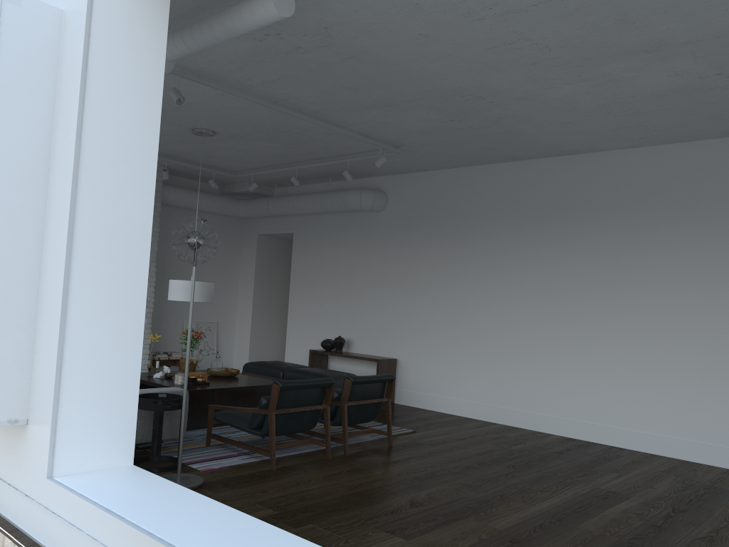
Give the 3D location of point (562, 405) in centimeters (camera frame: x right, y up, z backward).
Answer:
(225, -150, -717)

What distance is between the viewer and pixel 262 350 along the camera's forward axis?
11.2m

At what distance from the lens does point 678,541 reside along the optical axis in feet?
12.9

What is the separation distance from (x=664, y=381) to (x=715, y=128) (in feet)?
8.34

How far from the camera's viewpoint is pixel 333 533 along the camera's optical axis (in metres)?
3.70

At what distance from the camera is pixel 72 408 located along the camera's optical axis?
2552 millimetres

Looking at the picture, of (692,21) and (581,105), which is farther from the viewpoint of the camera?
(581,105)

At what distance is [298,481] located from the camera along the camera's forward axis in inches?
185

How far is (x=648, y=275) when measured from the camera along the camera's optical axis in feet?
21.8

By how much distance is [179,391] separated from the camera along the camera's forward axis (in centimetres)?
528

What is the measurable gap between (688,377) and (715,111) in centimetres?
259

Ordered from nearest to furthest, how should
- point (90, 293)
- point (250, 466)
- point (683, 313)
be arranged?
point (90, 293) < point (250, 466) < point (683, 313)

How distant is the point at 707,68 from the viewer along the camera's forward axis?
4.61 metres

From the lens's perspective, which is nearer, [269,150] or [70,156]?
[70,156]

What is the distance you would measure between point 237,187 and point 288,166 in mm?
1954

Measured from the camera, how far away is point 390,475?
16.5 feet

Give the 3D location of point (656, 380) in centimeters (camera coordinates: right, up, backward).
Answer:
(302, -111, -652)

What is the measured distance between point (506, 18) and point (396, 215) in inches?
199

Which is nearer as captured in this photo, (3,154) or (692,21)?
(3,154)

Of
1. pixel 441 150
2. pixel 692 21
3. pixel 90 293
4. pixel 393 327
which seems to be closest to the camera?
pixel 90 293

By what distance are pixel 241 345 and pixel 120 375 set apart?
336 inches

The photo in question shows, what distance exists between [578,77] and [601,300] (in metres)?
2.89

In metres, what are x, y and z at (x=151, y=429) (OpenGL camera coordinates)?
(-1.71, -1.26, -5.09)
